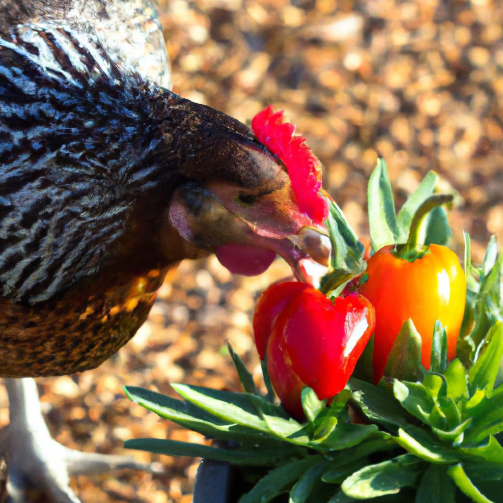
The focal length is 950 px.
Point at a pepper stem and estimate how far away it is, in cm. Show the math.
Position in the image: (420, 221)
Edges: (399, 255), (440, 193)
Apparent size = √((440 − 399)² + (255 − 193)²) = 74 px
Physical size ≈ 2.8 cm
Distance = focal length × physical size / apparent size = 950 × 2.8 / 74 = 35.9 cm
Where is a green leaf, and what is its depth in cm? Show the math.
Position in the image: (214, 452)
Edges: (124, 444), (304, 454)
Apparent size = √((304 − 124)² + (454 − 444)²) = 180 px
Physical size ≈ 7.0 cm
Distance = focal length × physical size / apparent size = 950 × 7.0 / 180 = 36.9 cm
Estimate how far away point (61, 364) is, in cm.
39.2
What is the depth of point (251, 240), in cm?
33.0
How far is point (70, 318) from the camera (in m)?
0.368
